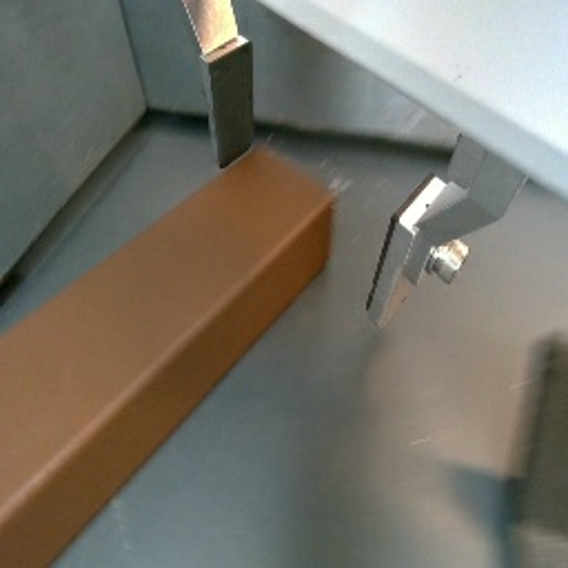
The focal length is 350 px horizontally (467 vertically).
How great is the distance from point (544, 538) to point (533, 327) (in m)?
0.069

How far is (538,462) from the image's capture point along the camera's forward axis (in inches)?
3.76

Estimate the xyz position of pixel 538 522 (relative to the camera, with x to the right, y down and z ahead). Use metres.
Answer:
(0.073, 0.050, 0.097)

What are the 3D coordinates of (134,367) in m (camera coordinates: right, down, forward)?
(-0.043, 0.018, 0.103)

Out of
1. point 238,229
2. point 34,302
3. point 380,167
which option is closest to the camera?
point 238,229

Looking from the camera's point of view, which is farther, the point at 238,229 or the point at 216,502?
the point at 238,229

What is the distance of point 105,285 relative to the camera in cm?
12.0

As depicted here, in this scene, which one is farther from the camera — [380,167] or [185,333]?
[380,167]

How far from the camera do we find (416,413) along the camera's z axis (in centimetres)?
12.4

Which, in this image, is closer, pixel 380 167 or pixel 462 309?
pixel 462 309

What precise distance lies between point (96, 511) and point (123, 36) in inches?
8.76

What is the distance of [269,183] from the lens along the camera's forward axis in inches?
5.90

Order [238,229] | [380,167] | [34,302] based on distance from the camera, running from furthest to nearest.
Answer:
[380,167] → [34,302] → [238,229]

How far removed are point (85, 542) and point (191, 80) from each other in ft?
0.664

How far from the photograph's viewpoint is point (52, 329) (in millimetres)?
111

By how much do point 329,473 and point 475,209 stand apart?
7.4cm

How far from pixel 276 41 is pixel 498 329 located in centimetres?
17.4

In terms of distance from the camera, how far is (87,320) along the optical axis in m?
0.113

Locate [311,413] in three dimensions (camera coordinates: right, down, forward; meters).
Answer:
(0.012, 0.034, 0.125)

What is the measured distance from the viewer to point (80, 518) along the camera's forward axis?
4.06 inches

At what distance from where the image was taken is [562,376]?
0.092 meters

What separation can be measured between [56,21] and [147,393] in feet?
0.628

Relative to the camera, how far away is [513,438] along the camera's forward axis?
118 millimetres
